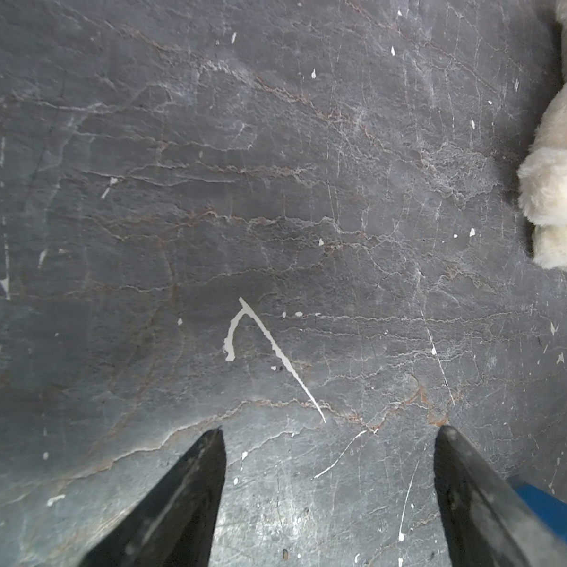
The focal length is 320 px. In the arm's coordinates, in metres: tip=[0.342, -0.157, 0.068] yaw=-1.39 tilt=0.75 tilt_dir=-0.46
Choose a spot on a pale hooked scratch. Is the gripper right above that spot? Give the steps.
Pale hooked scratch: at (246, 310)
Spot straight below the gripper: (270, 402)
Error right in the image ≈ -0.012 m
Error up in the image ≈ 0.039 m
Image right, in the arm's axes = (cos(yaw), sin(yaw)) = (cos(-1.39), sin(-1.39)) = (0.180, -0.984)
Image up, in the arm's axes = (-sin(yaw), cos(yaw)) = (0.984, 0.180)
Move = error right × image right + error up × image up = -0.012 × (0.180, -0.984) + 0.039 × (0.984, 0.180) = (0.036, 0.019) m
Goal = tip + move = (0.342, -0.157) + (0.036, 0.019) = (0.378, -0.138) m
Distance to move = √(0.036² + 0.019²) = 0.041 m
Lined up (within 0.02 m)? 0.041 ≥ 0.02, so no
